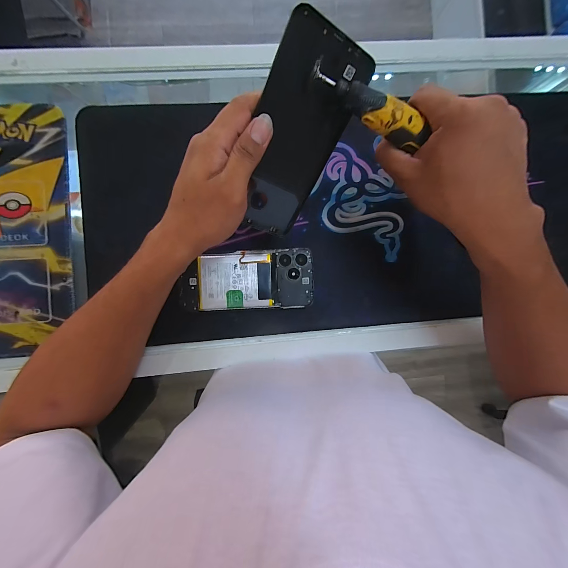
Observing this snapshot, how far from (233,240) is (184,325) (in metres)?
0.120

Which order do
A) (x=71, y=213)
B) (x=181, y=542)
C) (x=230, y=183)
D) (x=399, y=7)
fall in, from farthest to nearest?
(x=399, y=7) > (x=71, y=213) > (x=230, y=183) > (x=181, y=542)

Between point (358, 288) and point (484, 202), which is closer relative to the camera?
point (484, 202)

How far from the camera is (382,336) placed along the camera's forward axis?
0.345m

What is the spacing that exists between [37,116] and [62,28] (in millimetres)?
1436

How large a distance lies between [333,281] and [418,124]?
0.184m

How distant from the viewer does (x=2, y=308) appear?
304 millimetres

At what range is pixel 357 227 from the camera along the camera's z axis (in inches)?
13.28

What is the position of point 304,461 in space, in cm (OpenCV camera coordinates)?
(1.4, 11.3, 16.9)

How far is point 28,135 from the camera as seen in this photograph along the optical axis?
308 millimetres

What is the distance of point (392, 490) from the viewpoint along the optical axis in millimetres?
152

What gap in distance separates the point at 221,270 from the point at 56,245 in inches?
7.82

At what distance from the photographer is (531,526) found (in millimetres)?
149

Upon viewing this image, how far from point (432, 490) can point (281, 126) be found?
0.916ft

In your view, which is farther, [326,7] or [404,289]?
[326,7]

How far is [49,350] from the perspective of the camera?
9.53 inches

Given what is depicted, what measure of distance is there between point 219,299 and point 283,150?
180 millimetres

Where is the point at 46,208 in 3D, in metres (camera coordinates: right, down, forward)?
(-0.285, -0.091, 0.311)

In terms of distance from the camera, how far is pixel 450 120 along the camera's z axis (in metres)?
0.189

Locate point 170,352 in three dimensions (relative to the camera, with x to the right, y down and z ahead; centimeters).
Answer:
(-14.2, 8.5, 32.8)

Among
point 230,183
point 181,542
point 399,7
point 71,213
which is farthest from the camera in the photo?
point 399,7

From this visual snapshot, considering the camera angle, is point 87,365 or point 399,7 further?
point 399,7

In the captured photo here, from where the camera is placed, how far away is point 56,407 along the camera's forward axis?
0.229m
